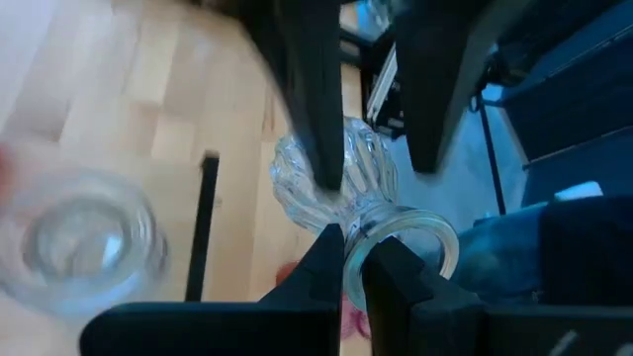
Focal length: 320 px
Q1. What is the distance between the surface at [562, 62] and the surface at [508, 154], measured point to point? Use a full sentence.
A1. The surface at [562, 62] and the surface at [508, 154] are 878 mm apart.

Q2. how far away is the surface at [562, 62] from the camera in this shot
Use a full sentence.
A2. Looking through the camera, the surface at [562, 62] is about 2573 mm away.

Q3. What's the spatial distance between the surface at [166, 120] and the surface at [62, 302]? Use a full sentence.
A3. As the crow flies, the surface at [166, 120] to the surface at [62, 302] is 235 mm.

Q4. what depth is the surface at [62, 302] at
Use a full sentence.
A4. From the lens, the surface at [62, 302] is about 318 mm away.

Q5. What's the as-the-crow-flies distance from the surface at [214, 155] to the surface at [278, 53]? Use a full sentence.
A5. The 3D distance between the surface at [214, 155] and the surface at [278, 53] comes to 352 mm.

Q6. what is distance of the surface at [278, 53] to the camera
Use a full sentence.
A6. From where the picture was taken, the surface at [278, 53] is about 112 mm away.

